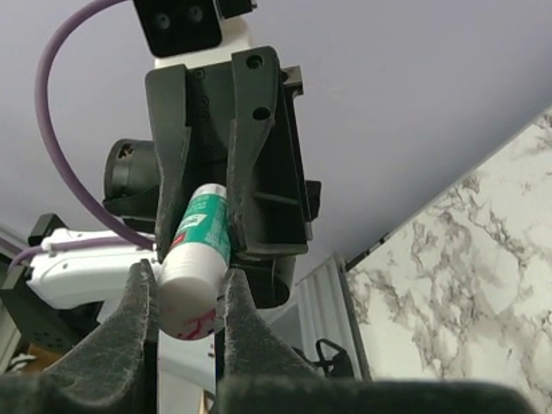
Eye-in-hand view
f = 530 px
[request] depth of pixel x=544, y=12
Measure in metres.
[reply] 0.674 m
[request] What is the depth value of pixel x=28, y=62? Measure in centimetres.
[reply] 65.3 cm
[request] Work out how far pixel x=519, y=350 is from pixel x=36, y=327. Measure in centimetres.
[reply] 47.5 cm
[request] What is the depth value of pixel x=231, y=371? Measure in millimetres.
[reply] 76 mm
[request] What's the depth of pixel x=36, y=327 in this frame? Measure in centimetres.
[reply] 48.4 cm
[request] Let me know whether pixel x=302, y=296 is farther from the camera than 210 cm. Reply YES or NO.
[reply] NO
